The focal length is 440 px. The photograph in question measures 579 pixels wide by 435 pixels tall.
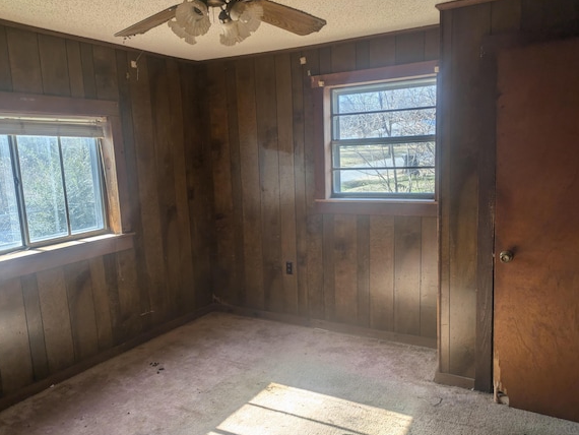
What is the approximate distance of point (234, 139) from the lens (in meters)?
3.90

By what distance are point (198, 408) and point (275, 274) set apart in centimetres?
153

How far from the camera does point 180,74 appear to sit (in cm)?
375

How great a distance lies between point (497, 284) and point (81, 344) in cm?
274

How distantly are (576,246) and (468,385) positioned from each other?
106 centimetres

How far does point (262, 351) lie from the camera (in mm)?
3321

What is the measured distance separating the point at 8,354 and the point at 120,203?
122cm

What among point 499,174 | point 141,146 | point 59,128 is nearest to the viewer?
point 499,174

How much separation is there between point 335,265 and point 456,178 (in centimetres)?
131

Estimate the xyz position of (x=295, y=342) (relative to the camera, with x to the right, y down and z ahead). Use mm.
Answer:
(44, 989, 3474)

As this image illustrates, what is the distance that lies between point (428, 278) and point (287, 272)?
1197mm

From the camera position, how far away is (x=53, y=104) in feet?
9.10

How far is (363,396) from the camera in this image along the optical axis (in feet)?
8.70

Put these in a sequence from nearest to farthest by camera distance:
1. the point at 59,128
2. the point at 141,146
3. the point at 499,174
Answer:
the point at 499,174, the point at 59,128, the point at 141,146

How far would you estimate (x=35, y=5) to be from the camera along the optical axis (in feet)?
7.47

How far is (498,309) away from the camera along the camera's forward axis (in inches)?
99.3

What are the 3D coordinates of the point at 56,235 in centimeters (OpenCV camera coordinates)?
(-159, 12, 295)

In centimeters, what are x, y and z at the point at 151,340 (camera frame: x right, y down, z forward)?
(-112, 101, 354)

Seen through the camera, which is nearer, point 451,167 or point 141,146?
point 451,167

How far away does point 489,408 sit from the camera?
251 cm

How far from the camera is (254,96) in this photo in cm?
374

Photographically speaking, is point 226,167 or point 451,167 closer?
point 451,167

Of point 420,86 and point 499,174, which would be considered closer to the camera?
point 499,174
